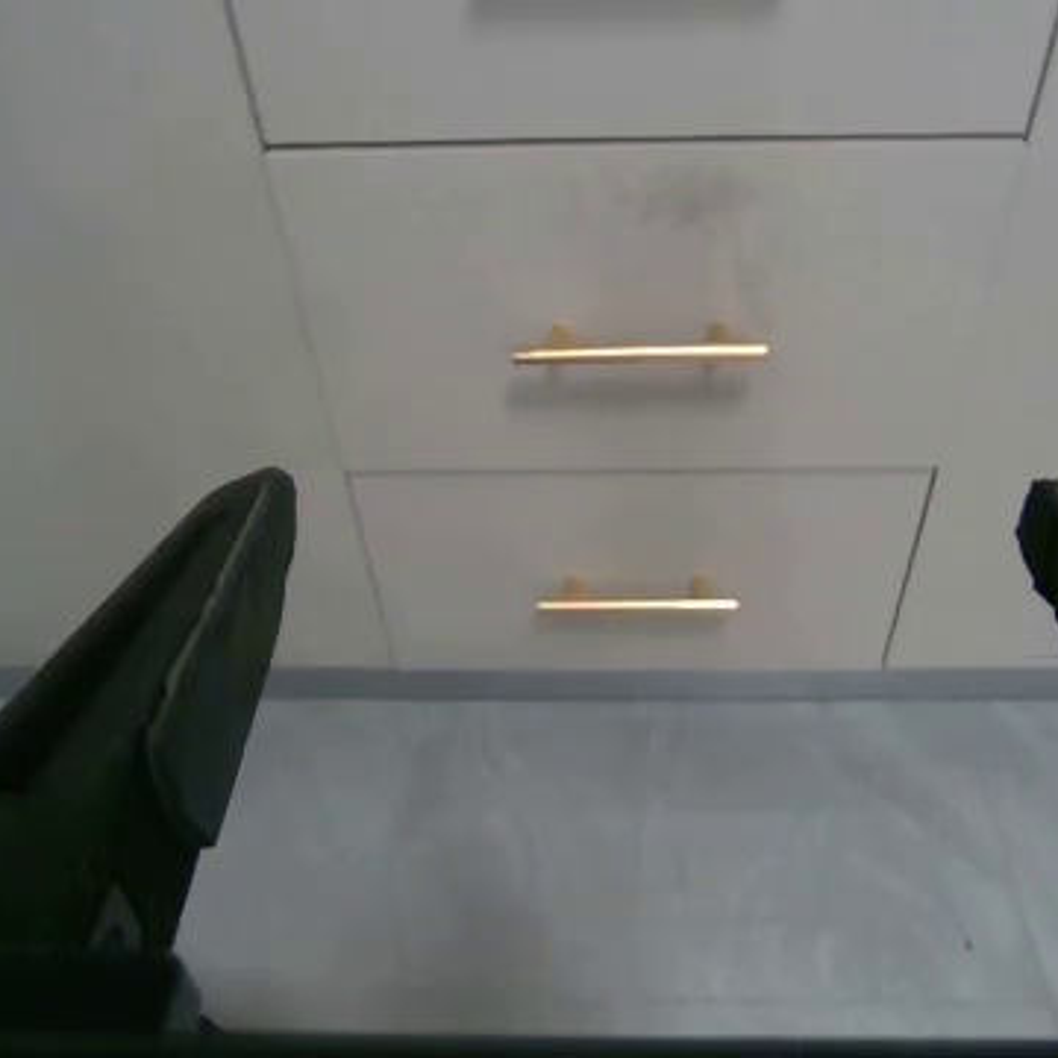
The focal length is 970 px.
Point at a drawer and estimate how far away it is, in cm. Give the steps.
Pixel: (477, 539)
Edges: (377, 570), (903, 570)
Apparent size = 903 - 377 = 526 px
Physical size ≈ 37.4 cm
Distance = focal length × physical size / apparent size = 970 × 37.4 / 526 = 69.0 cm
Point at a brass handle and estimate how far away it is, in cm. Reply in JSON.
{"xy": [721, 351], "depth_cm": 54.4}
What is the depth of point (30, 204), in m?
0.504
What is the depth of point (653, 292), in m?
0.535
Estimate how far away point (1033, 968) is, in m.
0.688
